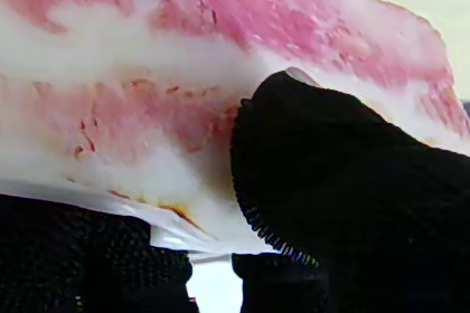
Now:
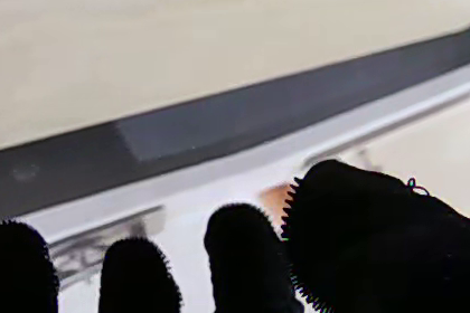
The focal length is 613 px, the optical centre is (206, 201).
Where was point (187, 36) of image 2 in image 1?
out of view
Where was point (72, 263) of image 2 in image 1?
hidden
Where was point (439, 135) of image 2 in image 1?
out of view
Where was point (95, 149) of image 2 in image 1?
hidden
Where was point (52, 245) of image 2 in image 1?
hidden
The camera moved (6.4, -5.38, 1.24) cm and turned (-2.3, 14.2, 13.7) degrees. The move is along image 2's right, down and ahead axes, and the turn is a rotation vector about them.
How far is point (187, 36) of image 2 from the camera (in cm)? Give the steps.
Match in image 1: out of view, so can't triangulate
Estimated depth ~ 47.6 cm
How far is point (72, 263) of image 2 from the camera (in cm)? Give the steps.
Match in image 1: hidden, so can't triangulate
Estimated depth ~ 51.3 cm
